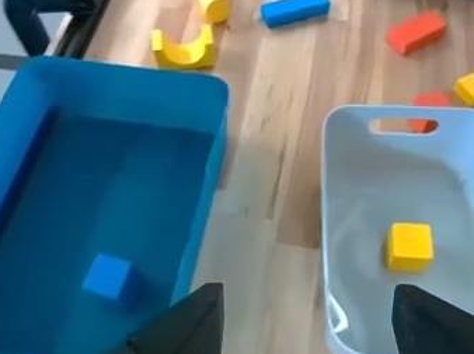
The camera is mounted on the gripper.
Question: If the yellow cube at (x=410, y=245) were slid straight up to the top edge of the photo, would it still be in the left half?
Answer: no

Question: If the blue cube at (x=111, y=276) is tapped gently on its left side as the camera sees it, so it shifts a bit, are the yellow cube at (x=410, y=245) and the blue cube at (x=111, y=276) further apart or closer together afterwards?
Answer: closer together

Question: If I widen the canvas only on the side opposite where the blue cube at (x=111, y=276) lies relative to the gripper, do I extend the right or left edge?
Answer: right

